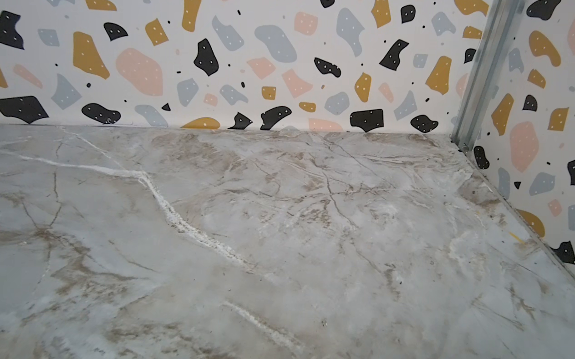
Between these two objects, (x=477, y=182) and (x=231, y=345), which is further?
(x=477, y=182)

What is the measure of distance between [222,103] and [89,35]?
17.3 cm

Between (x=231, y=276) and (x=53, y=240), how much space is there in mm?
158

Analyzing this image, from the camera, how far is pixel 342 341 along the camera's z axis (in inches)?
7.91

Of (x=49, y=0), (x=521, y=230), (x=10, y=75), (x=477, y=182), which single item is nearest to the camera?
(x=521, y=230)

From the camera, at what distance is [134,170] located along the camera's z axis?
376 mm

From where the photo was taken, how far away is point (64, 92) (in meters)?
0.493

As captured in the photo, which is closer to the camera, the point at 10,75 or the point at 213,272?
the point at 213,272

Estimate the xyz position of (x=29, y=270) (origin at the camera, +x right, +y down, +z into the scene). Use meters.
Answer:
(-0.192, 0.066, 0.263)

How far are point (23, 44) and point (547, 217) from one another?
692 millimetres

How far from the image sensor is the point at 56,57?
471mm

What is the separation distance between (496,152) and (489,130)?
0.037 m

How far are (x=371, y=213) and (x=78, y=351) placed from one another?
248 mm

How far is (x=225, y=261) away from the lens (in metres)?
0.263

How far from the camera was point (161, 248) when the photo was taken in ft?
0.913

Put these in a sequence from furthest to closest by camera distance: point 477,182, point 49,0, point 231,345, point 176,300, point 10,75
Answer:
point 10,75 > point 49,0 > point 477,182 > point 176,300 > point 231,345

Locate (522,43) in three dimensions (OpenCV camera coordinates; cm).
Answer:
(32.0, -17.4, 38.6)

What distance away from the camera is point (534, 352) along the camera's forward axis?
0.605 feet

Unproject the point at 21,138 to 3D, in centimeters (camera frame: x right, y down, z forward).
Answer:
(-32.0, -4.5, 43.8)

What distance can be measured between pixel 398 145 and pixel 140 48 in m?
0.373

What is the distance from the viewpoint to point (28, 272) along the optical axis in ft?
0.858

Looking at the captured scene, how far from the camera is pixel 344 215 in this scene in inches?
12.09

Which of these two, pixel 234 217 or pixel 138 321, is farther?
pixel 234 217
